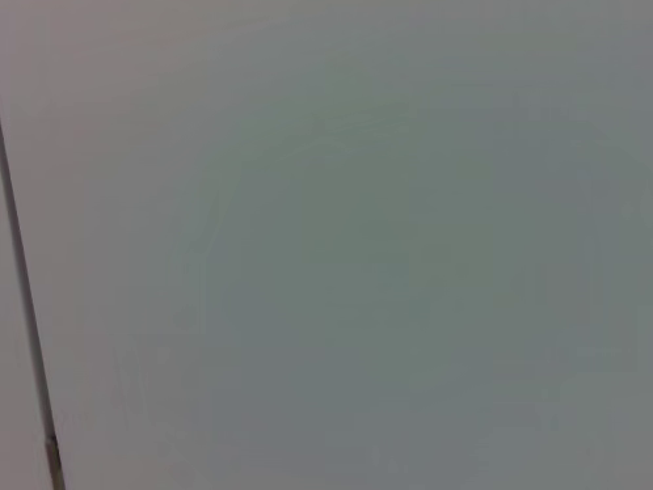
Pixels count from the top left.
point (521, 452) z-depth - 303 mm.
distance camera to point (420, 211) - 297 mm.
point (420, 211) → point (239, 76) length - 85 mm.
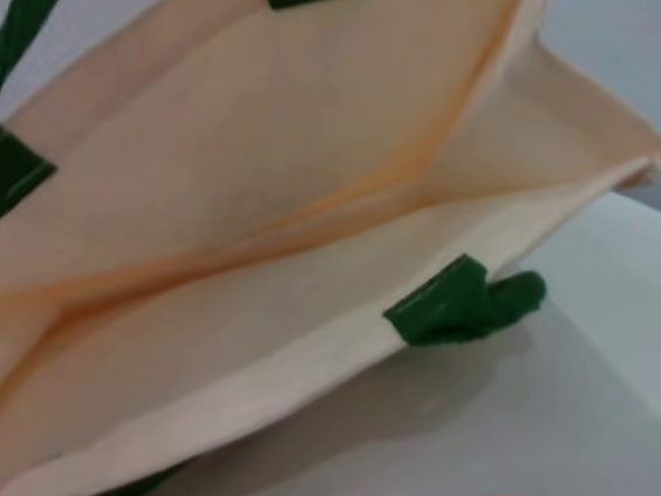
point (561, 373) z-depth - 340 mm.
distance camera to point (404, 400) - 337 mm.
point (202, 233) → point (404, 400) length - 136 mm.
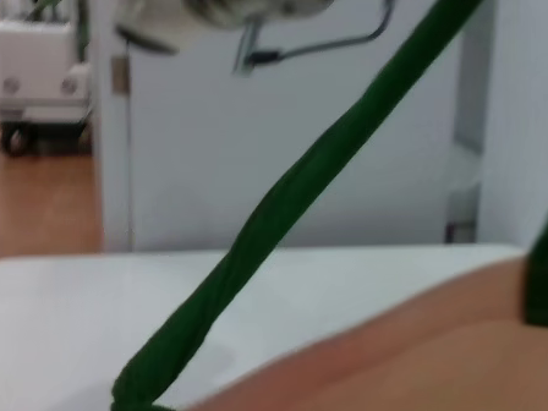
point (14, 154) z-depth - 3896 mm.
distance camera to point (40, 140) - 3813 mm.
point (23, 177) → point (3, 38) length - 712 mm.
